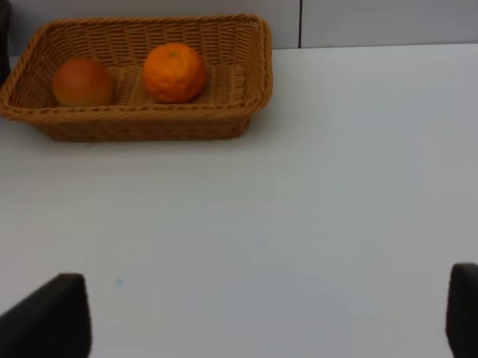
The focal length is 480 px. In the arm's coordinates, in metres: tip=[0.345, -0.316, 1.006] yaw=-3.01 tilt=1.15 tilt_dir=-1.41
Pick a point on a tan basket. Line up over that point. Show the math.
Tan basket: pixel (142, 124)
Where the gripper would land: below the image
Offset right in the image ≈ -0.123 m
Offset up in the image ≈ 0.332 m
Image right, in the arm's axes = (cos(yaw), sin(yaw)) = (cos(-3.01), sin(-3.01)) = (-0.991, -0.131)
Image up, in the arm's axes = (-sin(yaw), cos(yaw)) = (0.131, -0.991)
Move = offset right × image right + offset up × image up = -0.123 × (-0.991, -0.131) + 0.332 × (0.131, -0.991) = (0.165, -0.313) m
Target = tip + move = (0.345, -0.316) + (0.165, -0.313) = (0.510, -0.629) m
Distance to move = √(0.165² + (-0.313)²) = 0.354 m
Already lined up (within 0.02 m)? 0.354 ≥ 0.02, so no
